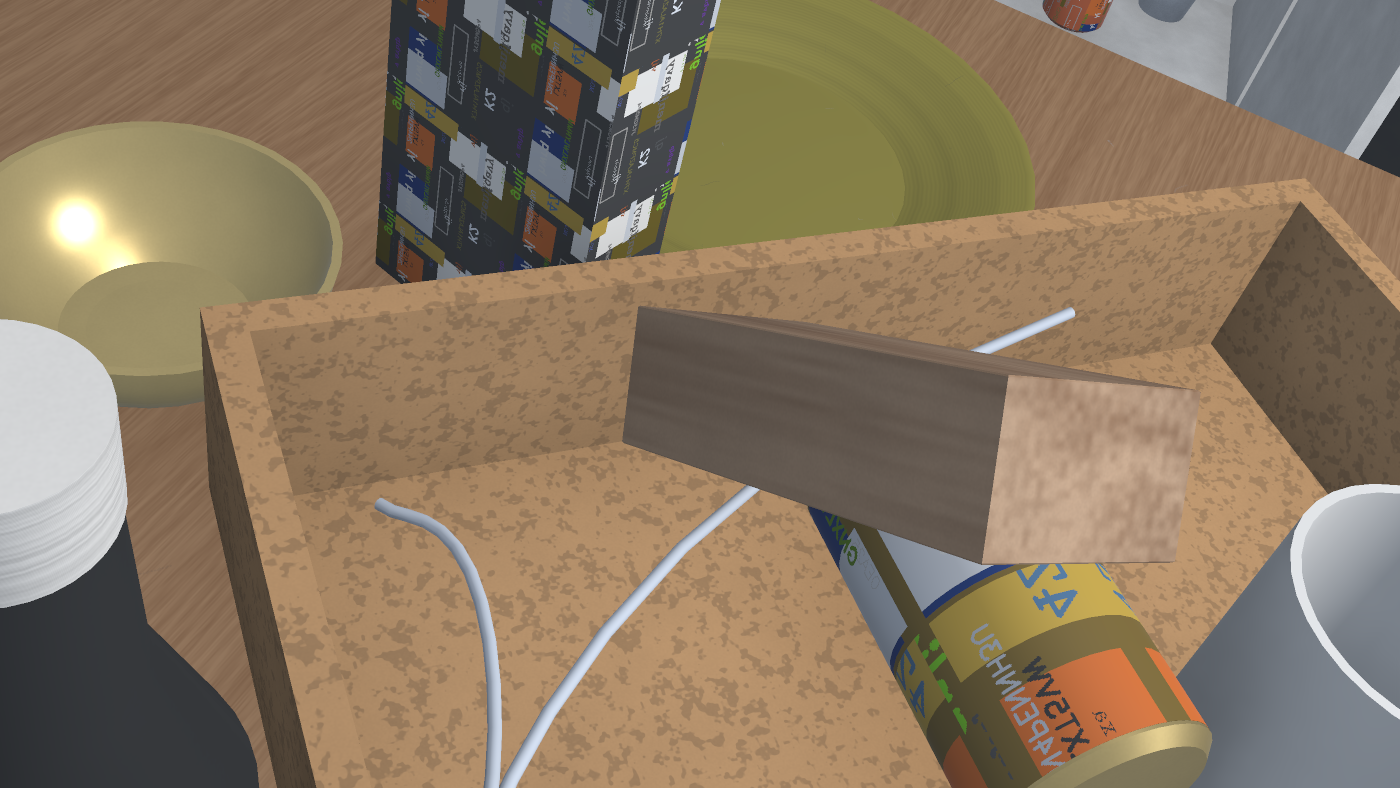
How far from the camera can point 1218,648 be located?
0.423 m

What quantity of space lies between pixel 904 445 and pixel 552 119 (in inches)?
6.56

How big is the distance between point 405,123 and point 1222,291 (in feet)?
0.982

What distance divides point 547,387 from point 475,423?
0.079ft

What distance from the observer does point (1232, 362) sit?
578 millimetres

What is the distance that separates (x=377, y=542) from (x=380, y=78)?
0.228 meters

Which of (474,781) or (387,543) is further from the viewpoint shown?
(387,543)

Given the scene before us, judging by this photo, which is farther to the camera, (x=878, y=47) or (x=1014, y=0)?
(x=1014, y=0)

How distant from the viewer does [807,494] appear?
0.344m

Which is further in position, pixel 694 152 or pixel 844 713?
pixel 694 152

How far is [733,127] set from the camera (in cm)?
61.8

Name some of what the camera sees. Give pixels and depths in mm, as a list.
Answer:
- block (919, 436): 313 mm

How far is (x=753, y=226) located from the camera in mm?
578

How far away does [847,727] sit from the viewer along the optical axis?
17.23 inches

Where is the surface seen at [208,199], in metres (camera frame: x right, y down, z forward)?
(-0.162, -0.064, 0.506)

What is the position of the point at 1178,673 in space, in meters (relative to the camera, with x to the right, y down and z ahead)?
(0.148, 0.087, 0.475)

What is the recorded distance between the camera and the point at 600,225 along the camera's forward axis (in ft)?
1.461

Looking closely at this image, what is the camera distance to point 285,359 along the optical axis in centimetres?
41.0
